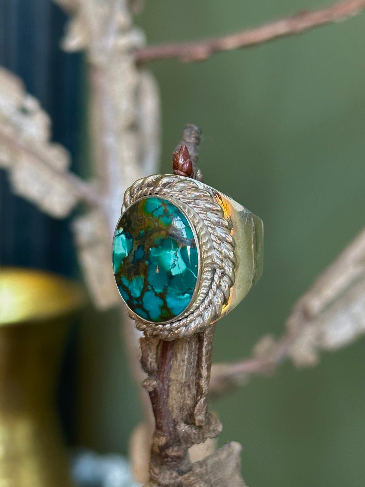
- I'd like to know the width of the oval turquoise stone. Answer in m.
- 0.012m
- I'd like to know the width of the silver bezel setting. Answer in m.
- 0.017m
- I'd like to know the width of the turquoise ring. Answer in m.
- 0.022m
